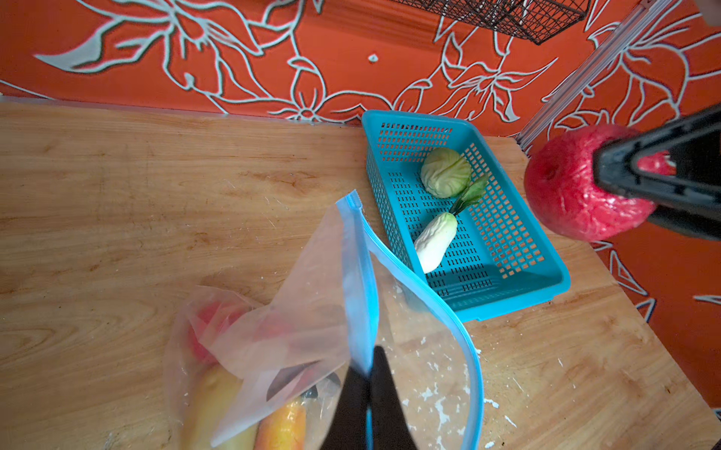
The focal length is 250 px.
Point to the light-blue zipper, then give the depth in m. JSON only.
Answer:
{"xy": [361, 296], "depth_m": 0.090}

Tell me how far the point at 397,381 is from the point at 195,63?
22.47 inches

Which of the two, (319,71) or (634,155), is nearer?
(634,155)

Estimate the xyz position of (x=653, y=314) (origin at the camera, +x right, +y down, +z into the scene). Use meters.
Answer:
(0.671, 0.217, 0.588)

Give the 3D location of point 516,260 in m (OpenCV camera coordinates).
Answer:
(0.265, 0.073, 0.446)

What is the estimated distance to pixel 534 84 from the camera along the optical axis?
67.4 cm

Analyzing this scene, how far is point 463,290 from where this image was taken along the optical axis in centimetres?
44.0

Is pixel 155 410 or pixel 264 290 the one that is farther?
pixel 264 290

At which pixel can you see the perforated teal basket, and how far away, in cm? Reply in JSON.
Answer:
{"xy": [515, 302], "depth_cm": 32.7}

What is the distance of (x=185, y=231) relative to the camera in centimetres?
35.6

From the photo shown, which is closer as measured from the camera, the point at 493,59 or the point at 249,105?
the point at 249,105

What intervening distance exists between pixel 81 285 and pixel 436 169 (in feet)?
1.728

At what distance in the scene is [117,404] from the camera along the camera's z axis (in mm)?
251

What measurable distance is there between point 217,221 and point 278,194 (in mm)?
100

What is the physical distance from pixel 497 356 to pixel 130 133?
0.674 metres

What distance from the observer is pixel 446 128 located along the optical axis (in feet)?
1.734

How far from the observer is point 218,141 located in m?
0.451

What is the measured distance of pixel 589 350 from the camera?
0.454 metres

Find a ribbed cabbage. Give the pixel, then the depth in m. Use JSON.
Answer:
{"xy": [445, 172], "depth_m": 0.480}

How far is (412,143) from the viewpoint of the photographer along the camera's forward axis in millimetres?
529
